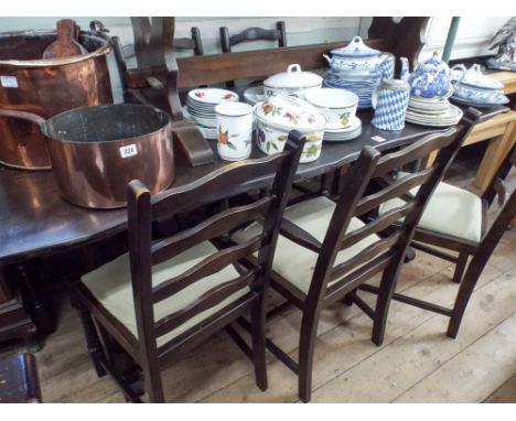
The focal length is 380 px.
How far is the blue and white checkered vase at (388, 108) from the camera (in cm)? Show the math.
Endpoints: (390, 79), (390, 131)
Real size ≈ 17.0 cm
Size in pixels = 131 - 79 = 52 px
Distance = focal length * real size / size in pixels = 380 * 17.0 / 52 = 124.2 cm
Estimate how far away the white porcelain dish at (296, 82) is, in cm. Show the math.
Endpoints: (263, 83), (322, 78)
Real size ≈ 18.9 cm
Size in pixels = sqrt((322 - 263)^2 + (83 - 78)^2) = 59 px
Distance = focal length * real size / size in pixels = 380 * 18.9 / 59 = 121.7 cm
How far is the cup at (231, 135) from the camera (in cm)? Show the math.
Endpoints: (233, 101), (236, 161)
Real size ≈ 15.7 cm
Size in pixels = sqrt((236 - 233)^2 + (161 - 101)^2) = 60 px
Distance = focal length * real size / size in pixels = 380 * 15.7 / 60 = 99.4 cm
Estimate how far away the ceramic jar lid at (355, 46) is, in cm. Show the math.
Endpoints: (329, 53), (380, 52)
Real size ≈ 17.7 cm
Size in pixels = sqrt((380 - 329)^2 + (53 - 52)^2) = 51 px
Distance = focal length * real size / size in pixels = 380 * 17.7 / 51 = 131.9 cm
